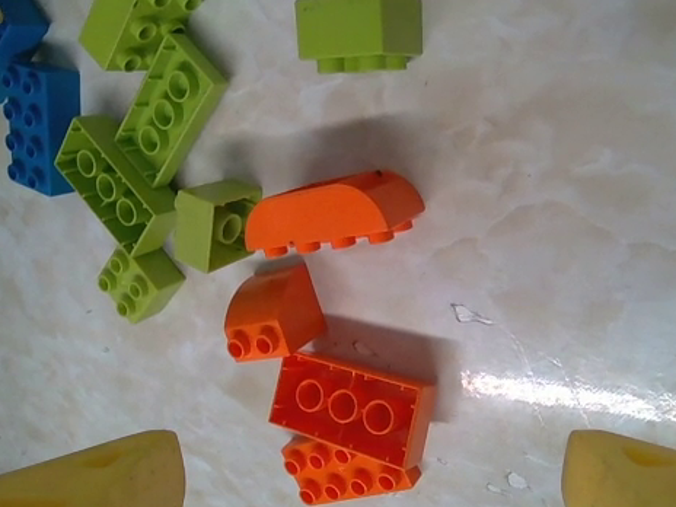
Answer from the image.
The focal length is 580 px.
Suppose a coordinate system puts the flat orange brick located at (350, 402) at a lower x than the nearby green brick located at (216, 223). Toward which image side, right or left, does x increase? Left.
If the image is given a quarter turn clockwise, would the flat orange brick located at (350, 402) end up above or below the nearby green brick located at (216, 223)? Below.
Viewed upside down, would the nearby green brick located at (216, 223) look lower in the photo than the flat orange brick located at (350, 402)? Yes.
